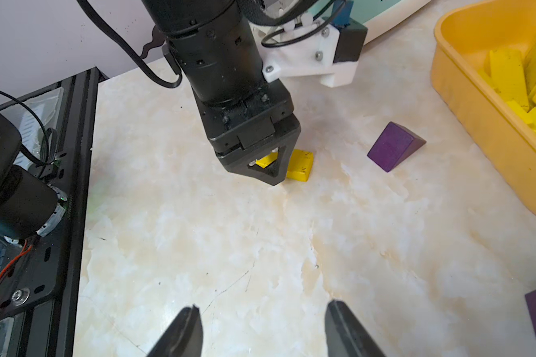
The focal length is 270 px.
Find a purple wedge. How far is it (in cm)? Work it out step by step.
Pixel: (395, 145)
Opposite edges: (379, 137), (407, 157)
Apparent size = sqrt((407 - 379)**2 + (157 - 137)**2) = 34 px
True size ~ 3.3 cm
Distance = focal length * true size / apparent size = 270 * 3.3 / 34 = 26.2 cm
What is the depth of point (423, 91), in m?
0.334
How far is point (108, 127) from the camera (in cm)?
41.8
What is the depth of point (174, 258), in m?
0.275
